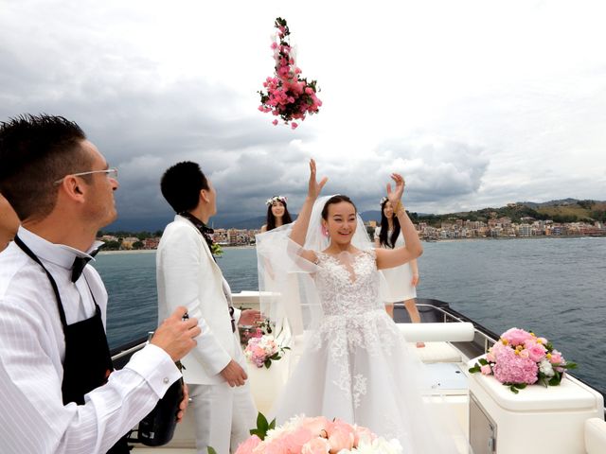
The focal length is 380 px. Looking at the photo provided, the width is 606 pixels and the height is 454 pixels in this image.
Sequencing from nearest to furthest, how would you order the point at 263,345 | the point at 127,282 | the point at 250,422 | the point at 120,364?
1. the point at 250,422
2. the point at 263,345
3. the point at 120,364
4. the point at 127,282

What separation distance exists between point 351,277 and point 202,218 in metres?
1.19

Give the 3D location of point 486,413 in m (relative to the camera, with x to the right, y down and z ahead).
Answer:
(1.16, 1.18, 2.39)

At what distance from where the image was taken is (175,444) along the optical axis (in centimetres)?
262

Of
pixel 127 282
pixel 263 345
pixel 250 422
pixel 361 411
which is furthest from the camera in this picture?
pixel 127 282

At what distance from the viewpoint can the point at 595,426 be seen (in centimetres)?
204

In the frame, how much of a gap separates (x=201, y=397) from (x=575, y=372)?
68.0ft

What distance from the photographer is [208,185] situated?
7.23 feet

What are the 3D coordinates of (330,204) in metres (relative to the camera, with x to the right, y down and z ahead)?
(0.21, -0.17, 2.87)

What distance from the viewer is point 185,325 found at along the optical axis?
3.68ft

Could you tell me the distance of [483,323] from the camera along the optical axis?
26797 mm

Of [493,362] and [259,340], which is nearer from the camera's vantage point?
[493,362]

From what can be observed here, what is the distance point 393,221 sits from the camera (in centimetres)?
568

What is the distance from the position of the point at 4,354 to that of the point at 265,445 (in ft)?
1.92

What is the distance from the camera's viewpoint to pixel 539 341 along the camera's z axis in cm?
249

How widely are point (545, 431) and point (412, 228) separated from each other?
1.42m

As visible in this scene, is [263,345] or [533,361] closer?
[533,361]

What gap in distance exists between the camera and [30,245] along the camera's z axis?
38.3 inches

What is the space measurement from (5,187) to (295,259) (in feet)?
6.43

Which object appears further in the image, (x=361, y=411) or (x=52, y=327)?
(x=361, y=411)

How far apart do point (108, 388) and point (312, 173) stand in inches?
75.3

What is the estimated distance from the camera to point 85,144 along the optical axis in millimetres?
1098

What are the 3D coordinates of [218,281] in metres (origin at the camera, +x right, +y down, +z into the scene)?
(-0.47, 0.30, 2.10)
